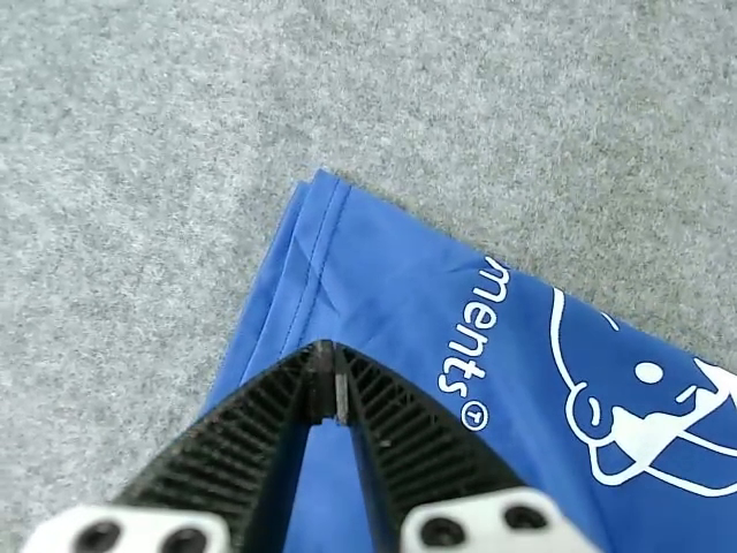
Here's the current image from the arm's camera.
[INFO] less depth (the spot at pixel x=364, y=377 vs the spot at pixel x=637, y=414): The spot at pixel x=364, y=377
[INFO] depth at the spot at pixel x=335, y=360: 12 cm
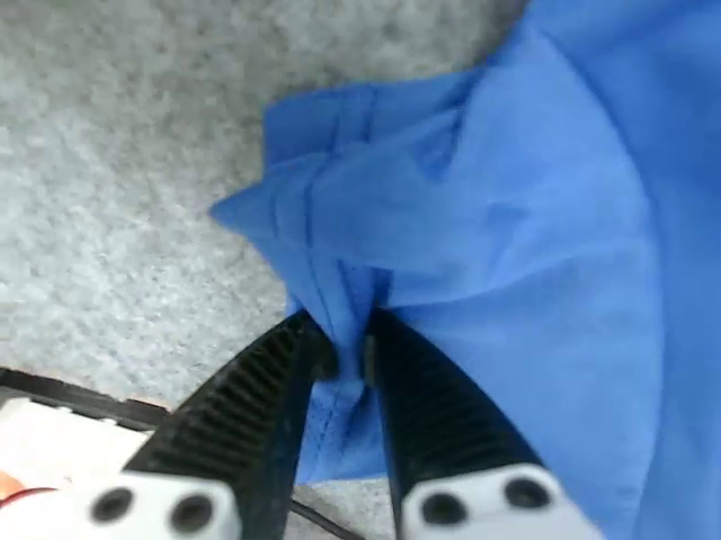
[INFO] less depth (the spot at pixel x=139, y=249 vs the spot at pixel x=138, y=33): The spot at pixel x=138, y=33
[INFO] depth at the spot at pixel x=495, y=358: 13 cm
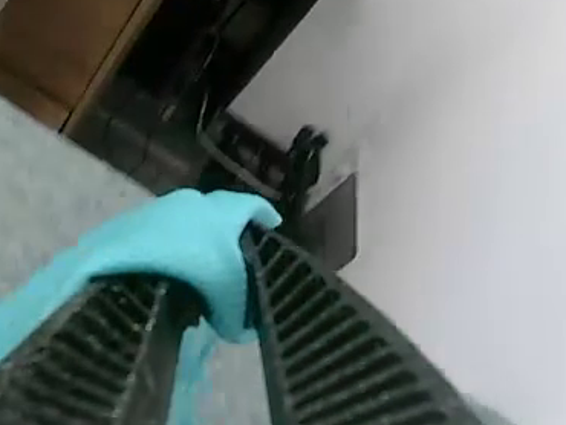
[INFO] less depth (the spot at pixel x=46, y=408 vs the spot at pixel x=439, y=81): The spot at pixel x=46, y=408
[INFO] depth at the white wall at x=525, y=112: 101 cm
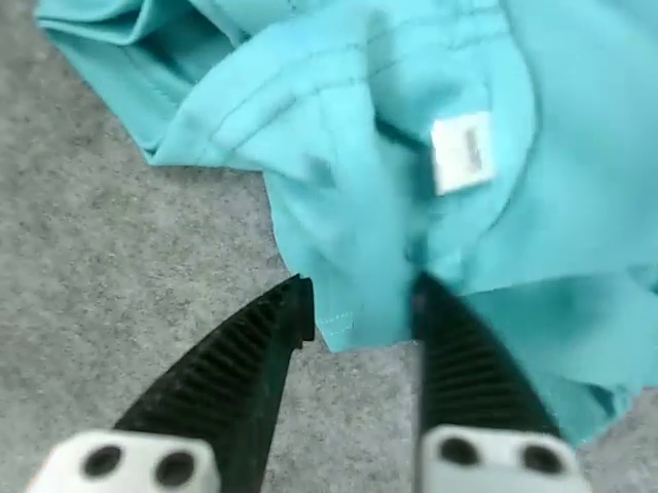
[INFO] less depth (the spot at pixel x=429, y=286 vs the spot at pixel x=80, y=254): The spot at pixel x=429, y=286
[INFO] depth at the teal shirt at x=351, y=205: 13 cm
